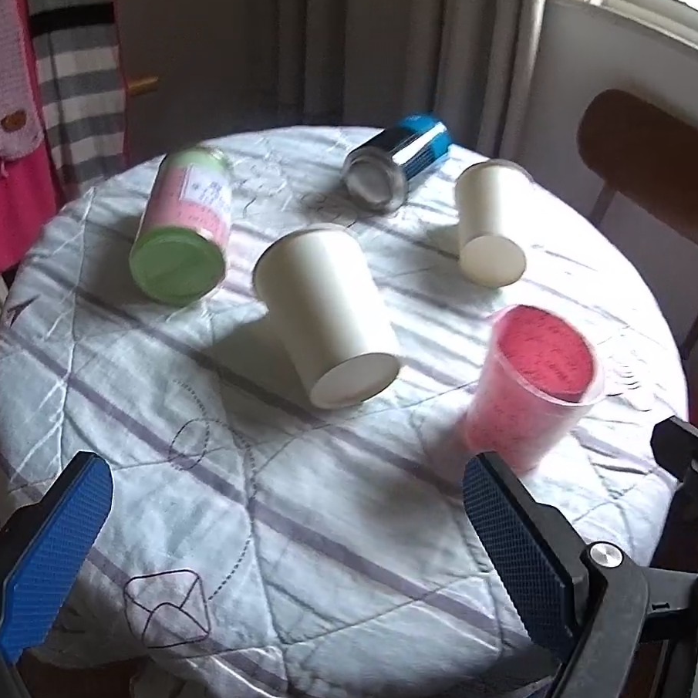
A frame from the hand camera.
If an outpainting tool extended the scene outward past the white paper cup seen at (314,281), away from the pink translucent plastic cup seen at (545,355), which border would grow, right or left? left
Seen from the camera, in which direction would pushing the pink translucent plastic cup seen at (545,355) sideways never bring it nearer to the white paper cup seen at (314,281): left or right? right
